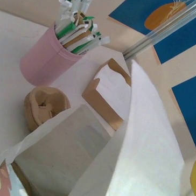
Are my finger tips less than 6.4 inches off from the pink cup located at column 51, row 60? no
